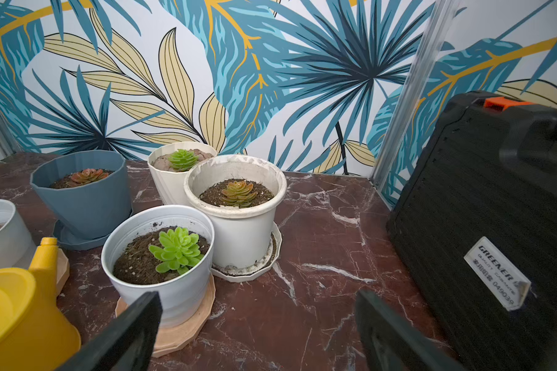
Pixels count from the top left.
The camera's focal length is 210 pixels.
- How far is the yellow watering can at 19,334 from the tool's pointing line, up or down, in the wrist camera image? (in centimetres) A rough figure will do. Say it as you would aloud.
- Down ten centimetres.
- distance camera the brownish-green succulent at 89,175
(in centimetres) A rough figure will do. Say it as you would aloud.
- Thirty-eight centimetres.
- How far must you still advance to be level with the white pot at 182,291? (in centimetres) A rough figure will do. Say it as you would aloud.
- Ten centimetres.
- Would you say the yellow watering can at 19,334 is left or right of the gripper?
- Left.
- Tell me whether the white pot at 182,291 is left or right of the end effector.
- Left.
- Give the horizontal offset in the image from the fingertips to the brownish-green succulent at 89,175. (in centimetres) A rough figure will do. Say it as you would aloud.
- Left thirty-one centimetres.
